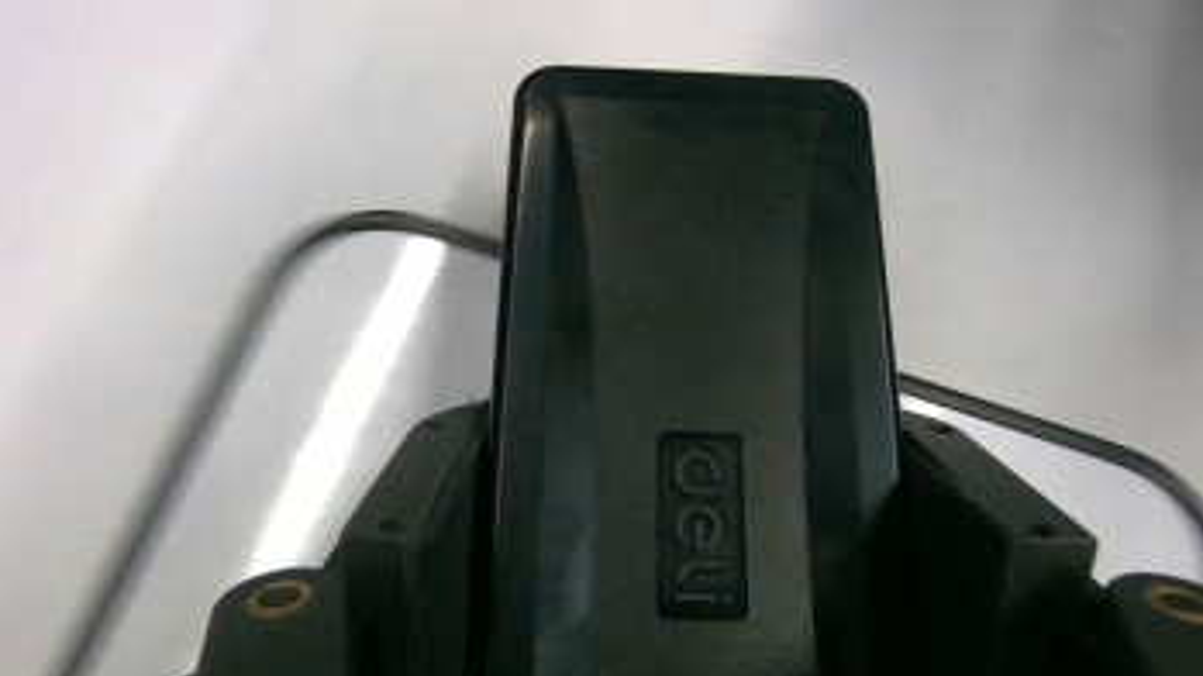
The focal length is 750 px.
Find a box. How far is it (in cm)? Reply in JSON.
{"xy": [684, 450], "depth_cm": 8.1}
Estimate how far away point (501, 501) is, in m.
0.08
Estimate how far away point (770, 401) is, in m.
0.08
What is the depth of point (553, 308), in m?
0.09
